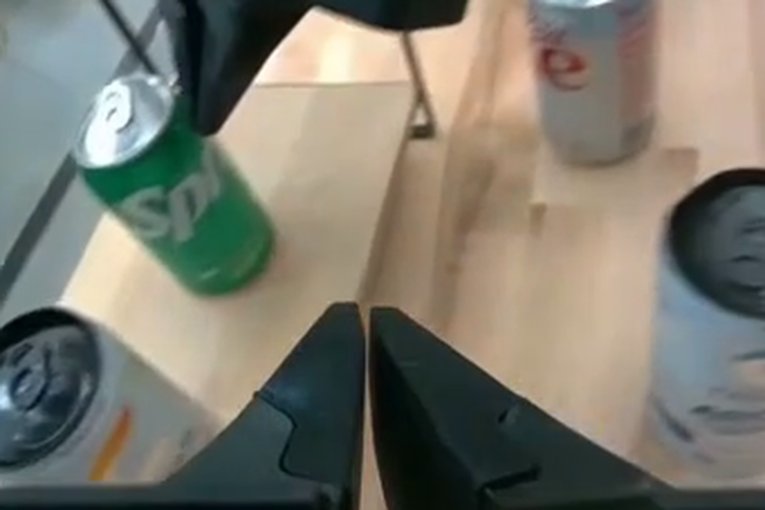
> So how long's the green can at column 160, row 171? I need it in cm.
Estimated 13.0 cm.
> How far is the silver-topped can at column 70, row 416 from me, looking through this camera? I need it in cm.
About 21.8 cm.
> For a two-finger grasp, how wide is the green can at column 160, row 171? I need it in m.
0.061 m wide.
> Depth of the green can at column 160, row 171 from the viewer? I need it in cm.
33.7 cm.
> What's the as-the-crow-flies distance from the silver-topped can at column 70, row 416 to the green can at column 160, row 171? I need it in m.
Straight line: 0.143 m.
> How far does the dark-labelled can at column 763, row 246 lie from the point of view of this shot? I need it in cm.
Roughly 22.0 cm from the viewpoint.
